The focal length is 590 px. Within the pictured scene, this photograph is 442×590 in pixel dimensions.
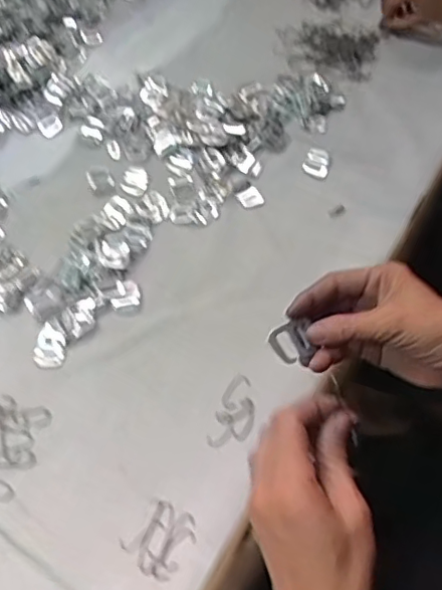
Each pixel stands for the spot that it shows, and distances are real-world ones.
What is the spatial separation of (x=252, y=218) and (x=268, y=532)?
0.376 m

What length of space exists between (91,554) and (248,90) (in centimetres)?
53.4

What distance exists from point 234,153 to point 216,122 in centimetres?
4.7

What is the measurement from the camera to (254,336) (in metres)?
0.562

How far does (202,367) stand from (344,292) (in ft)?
0.599

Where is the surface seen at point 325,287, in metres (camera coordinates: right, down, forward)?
(0.071, -0.005, 0.397)

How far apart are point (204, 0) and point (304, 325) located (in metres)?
0.632

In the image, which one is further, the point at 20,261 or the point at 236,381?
the point at 20,261

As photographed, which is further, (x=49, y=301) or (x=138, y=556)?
(x=49, y=301)

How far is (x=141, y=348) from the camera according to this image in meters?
0.551

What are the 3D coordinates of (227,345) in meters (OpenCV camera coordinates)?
(0.006, 0.047, 0.556)

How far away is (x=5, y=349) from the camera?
549mm

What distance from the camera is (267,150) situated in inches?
26.48

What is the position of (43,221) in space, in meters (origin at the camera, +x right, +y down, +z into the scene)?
(-0.191, -0.079, 0.628)

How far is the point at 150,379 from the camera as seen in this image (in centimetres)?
53.5

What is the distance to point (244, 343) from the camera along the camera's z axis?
55.8cm

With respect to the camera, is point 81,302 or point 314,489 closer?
point 314,489

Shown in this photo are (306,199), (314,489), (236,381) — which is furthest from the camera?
(306,199)

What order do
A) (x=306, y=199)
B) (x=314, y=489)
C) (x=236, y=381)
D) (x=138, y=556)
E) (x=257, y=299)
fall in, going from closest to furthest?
(x=314, y=489), (x=138, y=556), (x=236, y=381), (x=257, y=299), (x=306, y=199)

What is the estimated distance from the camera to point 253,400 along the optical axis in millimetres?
516

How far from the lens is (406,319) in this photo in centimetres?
37.4

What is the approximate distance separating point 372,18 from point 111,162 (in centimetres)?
42.3

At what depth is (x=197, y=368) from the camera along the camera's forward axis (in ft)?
1.780
